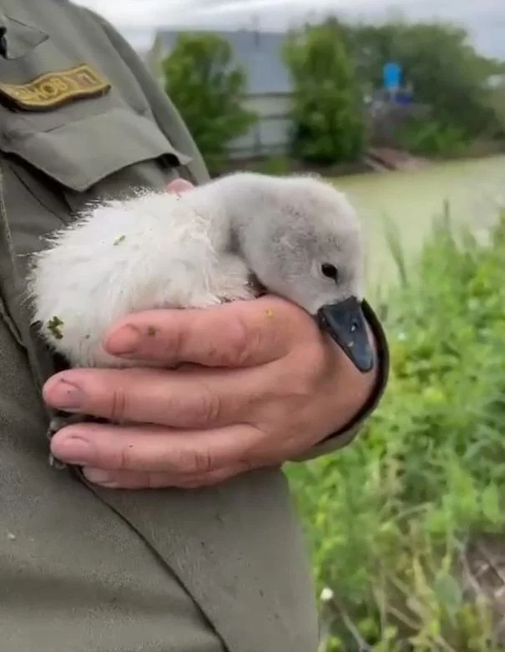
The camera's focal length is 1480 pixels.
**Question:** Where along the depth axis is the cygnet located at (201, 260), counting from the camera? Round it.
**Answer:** 28 inches.

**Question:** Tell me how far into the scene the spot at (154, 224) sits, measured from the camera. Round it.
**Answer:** 29 inches.

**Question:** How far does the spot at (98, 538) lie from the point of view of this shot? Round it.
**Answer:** 28 inches.

